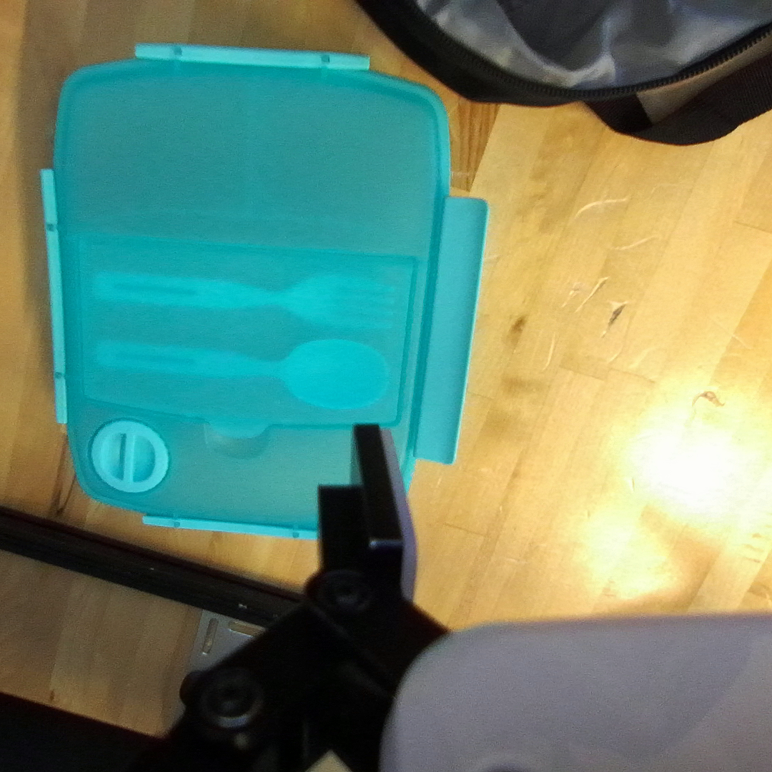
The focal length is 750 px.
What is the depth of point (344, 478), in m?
0.39
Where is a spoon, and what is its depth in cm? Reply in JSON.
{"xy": [337, 372], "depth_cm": 37.0}
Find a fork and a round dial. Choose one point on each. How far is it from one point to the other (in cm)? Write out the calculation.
Fork: at (251, 292), depth ≈ 36.1 cm
Round dial: at (131, 457), depth ≈ 39.6 cm
Gap in the image plane ≈ 10.5 cm
Depth gap = 39.6 - 36.1 = 3.5 cm
Distance = √(gap in the image plane² + depth gap²) = √(10.5² + 3.5²) = 11.1 cm
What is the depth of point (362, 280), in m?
0.35
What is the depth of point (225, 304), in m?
0.36
